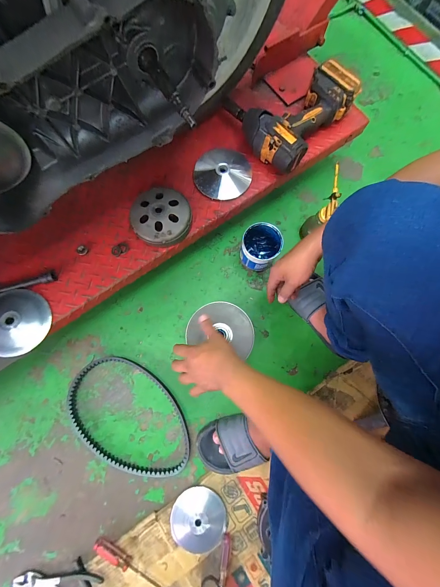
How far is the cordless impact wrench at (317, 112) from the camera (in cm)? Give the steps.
Opposite edges: (247, 143), (355, 74)
True span parallel to the image plane ≈ 30.2 cm
Span in the image = √((355 - 247)² + (143 - 74)²) = 128 px
Focal length ≈ 240 px
Depth = focal length · true span / span in the image = 240 · 30.2 / 128 = 56.6 cm
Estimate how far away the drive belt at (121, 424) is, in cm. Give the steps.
Opposite edges: (68, 415), (184, 416)
True span parallel to the image plane ≈ 28.6 cm
Span in the image = √((184 - 68)² + (416 - 415)²) = 116 px
Depth = focal length · true span / span in the image = 240 · 28.6 / 116 = 59.2 cm
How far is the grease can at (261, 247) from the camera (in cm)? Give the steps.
Opposite edges: (261, 222), (261, 271)
True span parallel to the image plane ≈ 13.4 cm
Span in the image = 271 - 222 = 49 px
Depth = focal length · true span / span in the image = 240 · 13.4 / 49 = 65.6 cm
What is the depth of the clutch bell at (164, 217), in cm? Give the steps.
Opposite edges: (129, 216), (192, 216)
True span parallel to the image plane ≈ 13.9 cm
Span in the image = 192 - 129 = 63 px
Depth = focal length · true span / span in the image = 240 · 13.9 / 63 = 53.0 cm
